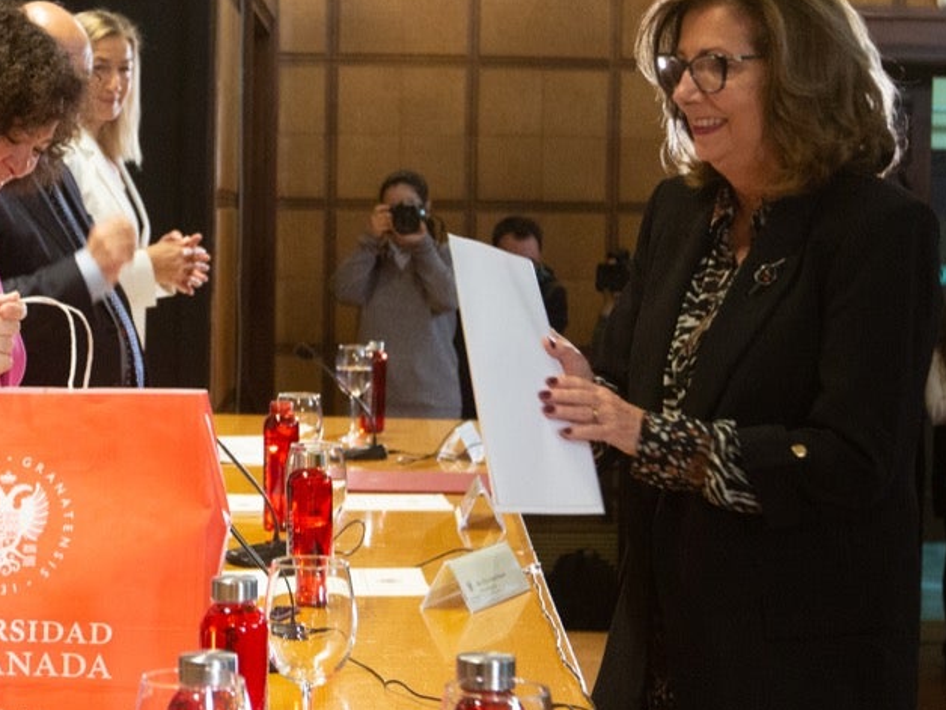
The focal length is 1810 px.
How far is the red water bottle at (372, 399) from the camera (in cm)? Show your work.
Edge pixels: (373, 341), (371, 443)
Actual size ≈ 20.4 cm
Size in pixels = √((373 - 371)² + (443 - 341)²) = 102 px
Depth = focal length · actual size / size in pixels = 1810 · 20.4 / 102 = 362.0 cm
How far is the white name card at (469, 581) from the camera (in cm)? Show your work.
Edge pixels: (422, 606), (523, 568)
Actual size ≈ 13.2 cm
Size in pixels = √((523 - 422)² + (606 - 568)²) = 108 px
Depth = focal length · actual size / size in pixels = 1810 · 13.2 / 108 = 221.2 cm
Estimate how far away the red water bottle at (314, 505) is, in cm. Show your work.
Edge pixels: (316, 440), (310, 556)
Actual size ≈ 13.6 cm
Size in pixels = √((316 - 310)² + (556 - 440)²) = 116 px
Depth = focal length · actual size / size in pixels = 1810 · 13.6 / 116 = 212.2 cm
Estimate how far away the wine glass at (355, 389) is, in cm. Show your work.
Edge pixels: (352, 343), (362, 448)
Actual size ≈ 20.1 cm
Size in pixels = √((362 - 352)² + (448 - 343)²) = 105 px
Depth = focal length · actual size / size in pixels = 1810 · 20.1 / 105 = 346.5 cm
